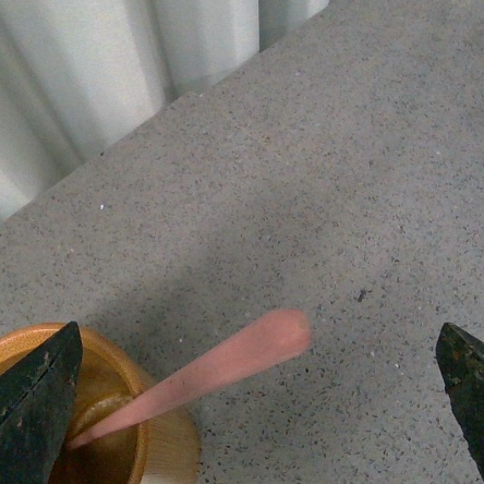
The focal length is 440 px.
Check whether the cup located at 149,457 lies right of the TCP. No
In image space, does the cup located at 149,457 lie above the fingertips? No
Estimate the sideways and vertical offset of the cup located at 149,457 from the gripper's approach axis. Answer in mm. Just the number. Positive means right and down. [-29, 63]
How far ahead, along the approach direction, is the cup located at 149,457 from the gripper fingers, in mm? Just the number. 10
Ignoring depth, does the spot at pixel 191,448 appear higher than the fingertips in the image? No
